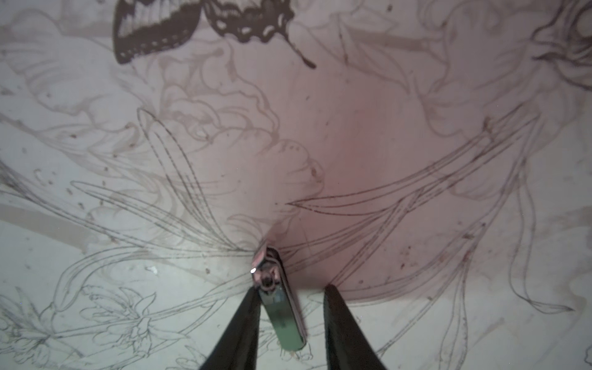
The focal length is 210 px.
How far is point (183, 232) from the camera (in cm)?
9.0
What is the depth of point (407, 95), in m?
0.074
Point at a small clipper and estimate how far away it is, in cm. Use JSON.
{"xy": [270, 281], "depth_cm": 8.4}
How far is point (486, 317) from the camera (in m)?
0.101
